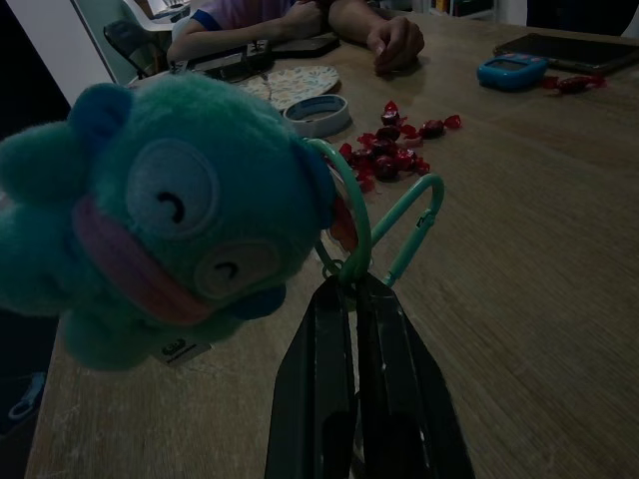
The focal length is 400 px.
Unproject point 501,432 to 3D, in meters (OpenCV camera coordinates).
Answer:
(0.078, 0.083, 0.174)

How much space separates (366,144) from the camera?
0.405 meters

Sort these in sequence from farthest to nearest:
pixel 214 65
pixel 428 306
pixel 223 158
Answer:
pixel 214 65, pixel 428 306, pixel 223 158

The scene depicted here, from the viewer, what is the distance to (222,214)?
9.1cm

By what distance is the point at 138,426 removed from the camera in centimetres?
21.6

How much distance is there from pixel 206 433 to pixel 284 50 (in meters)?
0.734

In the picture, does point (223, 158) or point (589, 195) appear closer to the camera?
point (223, 158)

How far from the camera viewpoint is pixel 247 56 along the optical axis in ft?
2.375

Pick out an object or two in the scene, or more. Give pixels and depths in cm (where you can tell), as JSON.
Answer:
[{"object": "teal plush toy", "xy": [170, 219], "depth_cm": 9.0}, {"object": "light green carabiner", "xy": [411, 221]}]

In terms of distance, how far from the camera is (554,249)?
0.250 m

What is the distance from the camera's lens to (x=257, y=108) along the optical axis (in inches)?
3.93

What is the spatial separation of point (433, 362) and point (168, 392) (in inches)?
7.84

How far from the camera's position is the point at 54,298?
0.099 m

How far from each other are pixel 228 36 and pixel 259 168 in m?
0.813

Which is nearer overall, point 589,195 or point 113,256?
point 113,256

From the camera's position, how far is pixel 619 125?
34.4 cm

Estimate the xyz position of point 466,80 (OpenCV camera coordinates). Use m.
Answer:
(0.180, -0.197, 0.499)

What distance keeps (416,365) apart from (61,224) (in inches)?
3.37
